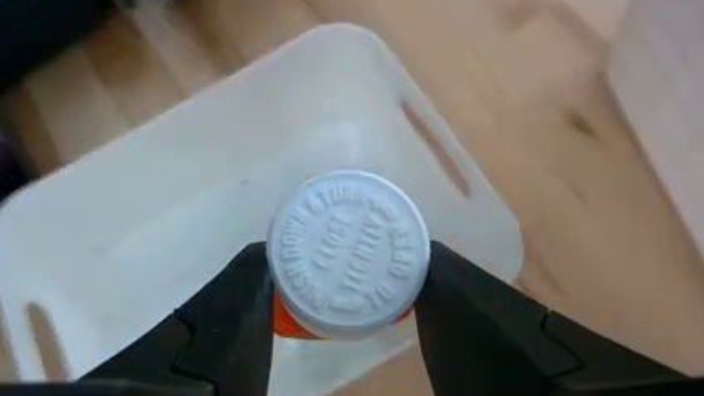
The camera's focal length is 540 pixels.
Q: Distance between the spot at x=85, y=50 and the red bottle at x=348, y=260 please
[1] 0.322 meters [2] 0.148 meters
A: 1
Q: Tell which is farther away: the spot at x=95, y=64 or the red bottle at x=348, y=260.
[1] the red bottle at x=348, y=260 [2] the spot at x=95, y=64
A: 2
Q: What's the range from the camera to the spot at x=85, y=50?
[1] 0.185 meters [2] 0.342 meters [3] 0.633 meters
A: 2
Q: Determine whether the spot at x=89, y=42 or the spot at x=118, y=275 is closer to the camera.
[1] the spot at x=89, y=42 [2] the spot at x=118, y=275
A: 2
